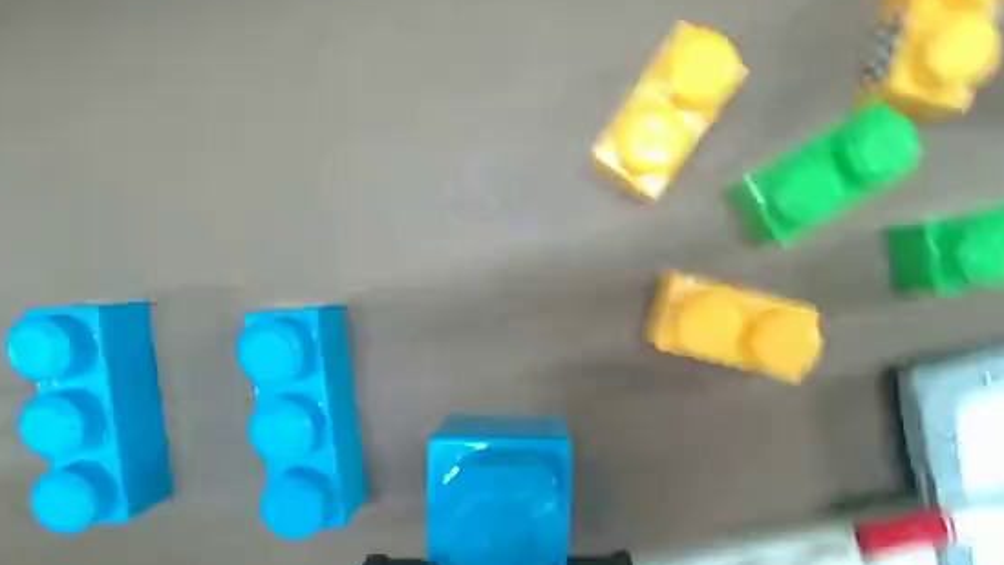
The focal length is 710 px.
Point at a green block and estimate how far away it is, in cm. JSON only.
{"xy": [790, 196], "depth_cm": 26.6}
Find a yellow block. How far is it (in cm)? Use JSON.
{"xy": [694, 74], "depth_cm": 25.9}
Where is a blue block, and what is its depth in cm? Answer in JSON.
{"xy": [92, 419], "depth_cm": 29.0}
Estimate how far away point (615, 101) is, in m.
0.31
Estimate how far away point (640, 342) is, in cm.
32.8
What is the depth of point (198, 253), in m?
0.33
